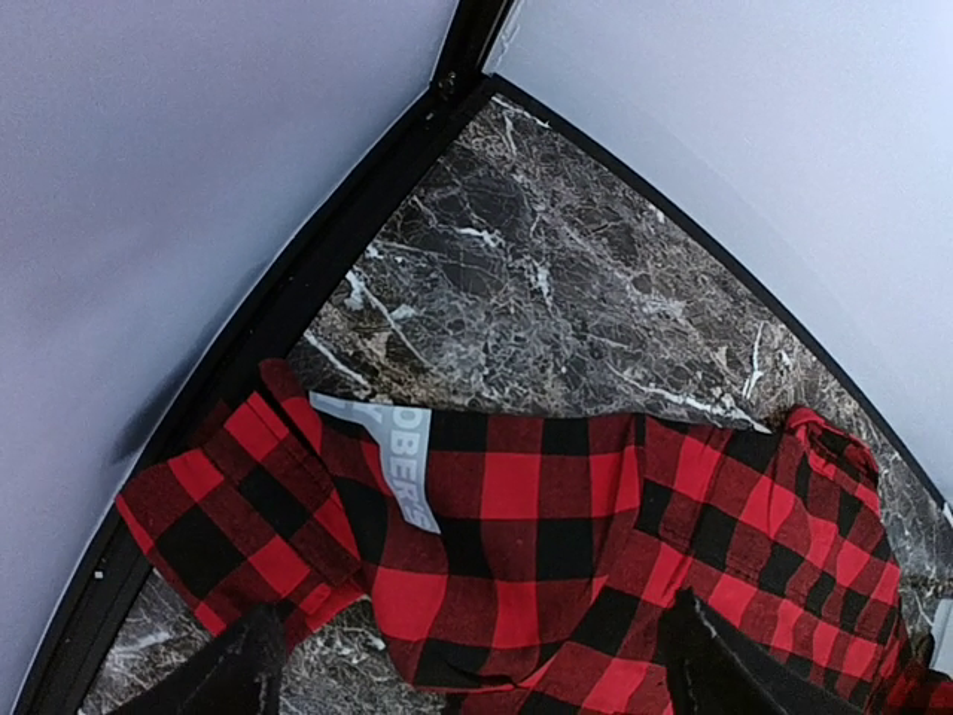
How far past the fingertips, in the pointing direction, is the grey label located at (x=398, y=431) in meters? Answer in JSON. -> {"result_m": 0.176}
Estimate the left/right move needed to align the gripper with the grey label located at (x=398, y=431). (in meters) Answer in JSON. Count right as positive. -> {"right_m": -0.039}
